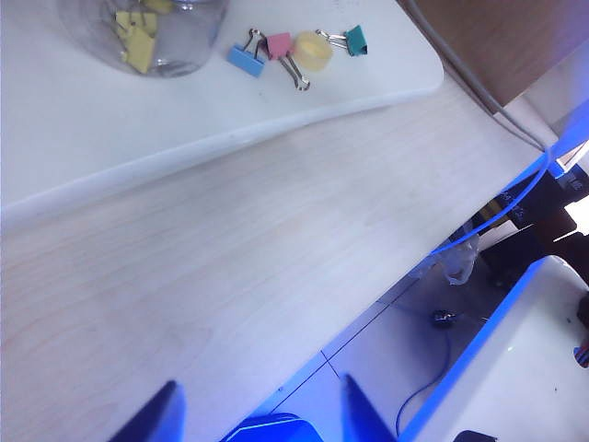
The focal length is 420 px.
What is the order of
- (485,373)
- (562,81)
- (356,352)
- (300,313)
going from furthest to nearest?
(356,352)
(562,81)
(485,373)
(300,313)

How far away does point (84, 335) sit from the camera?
237mm

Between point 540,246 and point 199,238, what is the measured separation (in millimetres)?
1442

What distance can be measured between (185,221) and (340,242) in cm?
13.0

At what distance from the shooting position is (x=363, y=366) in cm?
114.1

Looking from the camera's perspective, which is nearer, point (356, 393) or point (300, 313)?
point (356, 393)

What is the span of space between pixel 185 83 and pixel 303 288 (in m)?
0.168

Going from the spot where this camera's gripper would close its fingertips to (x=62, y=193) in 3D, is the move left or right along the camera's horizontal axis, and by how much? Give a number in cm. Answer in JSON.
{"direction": "left", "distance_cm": 11.2}

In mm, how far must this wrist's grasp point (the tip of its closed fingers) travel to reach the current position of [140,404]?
175

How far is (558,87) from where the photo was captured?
2.060ft

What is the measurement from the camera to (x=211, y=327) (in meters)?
0.273

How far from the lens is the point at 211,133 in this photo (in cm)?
27.1

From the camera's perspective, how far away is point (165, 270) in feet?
0.904

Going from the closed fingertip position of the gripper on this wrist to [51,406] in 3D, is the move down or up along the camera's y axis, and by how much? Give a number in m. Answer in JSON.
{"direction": "down", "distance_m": 0.057}

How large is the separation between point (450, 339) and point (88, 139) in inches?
51.98

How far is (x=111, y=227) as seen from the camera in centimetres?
27.2

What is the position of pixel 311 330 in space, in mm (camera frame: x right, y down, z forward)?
(7, 79, 305)

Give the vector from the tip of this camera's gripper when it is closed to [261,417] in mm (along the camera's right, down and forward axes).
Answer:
(-78, 384, 811)

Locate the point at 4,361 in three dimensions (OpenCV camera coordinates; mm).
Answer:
(-154, 72, 215)

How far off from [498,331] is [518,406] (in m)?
0.063

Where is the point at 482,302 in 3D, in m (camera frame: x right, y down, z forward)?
(0.638, 0.284, 1.485)

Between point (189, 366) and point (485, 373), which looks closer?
point (189, 366)

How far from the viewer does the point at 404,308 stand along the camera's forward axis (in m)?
1.297

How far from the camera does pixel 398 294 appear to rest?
4.306 feet

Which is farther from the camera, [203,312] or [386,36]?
[386,36]

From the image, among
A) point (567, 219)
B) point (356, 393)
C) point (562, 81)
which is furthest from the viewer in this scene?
point (567, 219)
